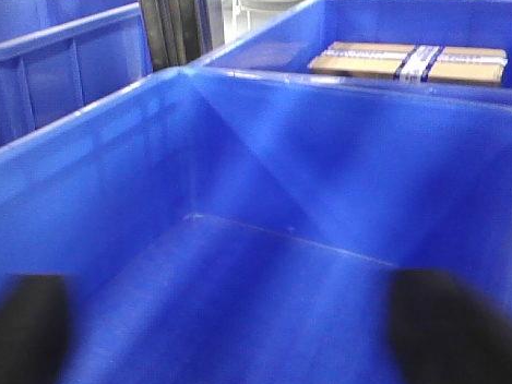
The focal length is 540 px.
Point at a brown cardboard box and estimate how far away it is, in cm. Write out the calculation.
Location: (409, 63)
Endpoints: (316, 57), (503, 67)
Span in pixels = √((503 - 316)² + (67 - 57)²) = 187 px
Physical span ≈ 25.5 cm
Depth = focal length × physical span / span in pixels = 540 × 25.5 / 187 = 73.6 cm
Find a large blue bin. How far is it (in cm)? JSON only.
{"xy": [227, 219], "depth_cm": 54.8}
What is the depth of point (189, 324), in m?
0.421
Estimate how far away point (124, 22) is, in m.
0.788
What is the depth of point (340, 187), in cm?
47.7
